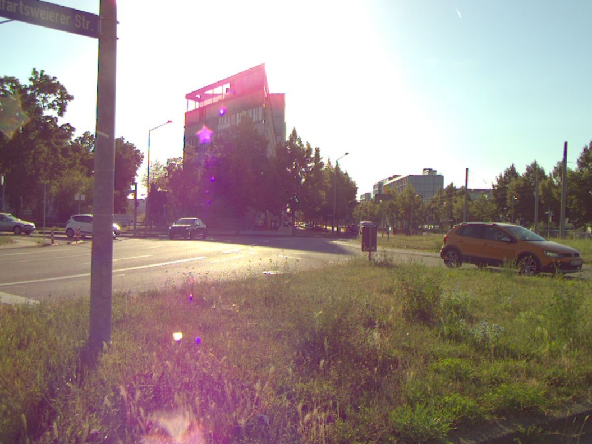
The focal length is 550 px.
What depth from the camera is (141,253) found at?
1777 centimetres

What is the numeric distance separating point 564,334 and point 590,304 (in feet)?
8.95

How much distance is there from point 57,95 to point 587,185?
72158 millimetres

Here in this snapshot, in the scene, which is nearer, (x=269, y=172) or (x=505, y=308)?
(x=505, y=308)

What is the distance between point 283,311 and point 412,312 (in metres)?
2.17

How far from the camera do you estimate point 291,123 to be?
2761 inches

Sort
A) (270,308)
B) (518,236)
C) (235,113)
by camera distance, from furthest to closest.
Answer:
(235,113)
(518,236)
(270,308)

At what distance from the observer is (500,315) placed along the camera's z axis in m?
7.35

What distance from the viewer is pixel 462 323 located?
6250 millimetres

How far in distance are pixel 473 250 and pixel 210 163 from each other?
44981 millimetres

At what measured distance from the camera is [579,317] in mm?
7368

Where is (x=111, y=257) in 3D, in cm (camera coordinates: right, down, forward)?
(-554, 103, 1601)

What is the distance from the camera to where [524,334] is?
5.87m

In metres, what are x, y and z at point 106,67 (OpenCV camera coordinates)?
(-1.66, -1.31, 4.65)

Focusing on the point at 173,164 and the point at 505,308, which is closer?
the point at 505,308

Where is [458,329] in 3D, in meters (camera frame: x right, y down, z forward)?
(1.68, 1.09, 6.20)

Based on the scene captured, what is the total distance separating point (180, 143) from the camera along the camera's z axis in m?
56.0

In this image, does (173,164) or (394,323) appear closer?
(394,323)

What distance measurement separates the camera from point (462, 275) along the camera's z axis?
12.1 metres

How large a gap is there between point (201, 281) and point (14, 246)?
13.9 metres

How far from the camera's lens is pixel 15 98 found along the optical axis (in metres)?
53.0

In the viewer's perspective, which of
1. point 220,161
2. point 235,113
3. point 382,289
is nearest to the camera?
point 382,289

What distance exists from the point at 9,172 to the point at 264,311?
52.8m
